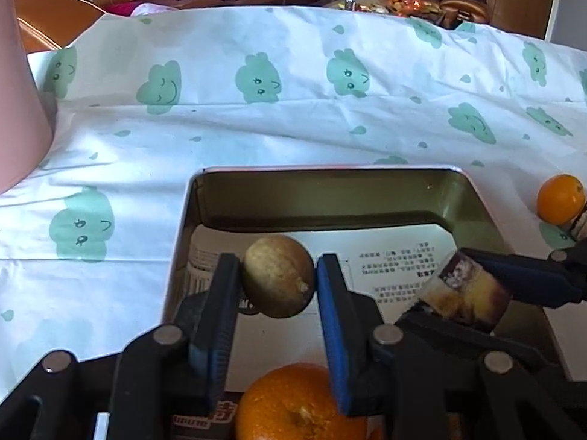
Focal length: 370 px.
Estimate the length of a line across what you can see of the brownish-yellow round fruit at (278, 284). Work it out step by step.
Physical size ≈ 2.8 cm
Edges: (276, 234), (280, 319)
Size in pixels = √((280 − 276)² + (319 − 234)²) = 85 px
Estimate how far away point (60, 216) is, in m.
0.211
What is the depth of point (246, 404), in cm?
10.7
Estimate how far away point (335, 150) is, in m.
0.266
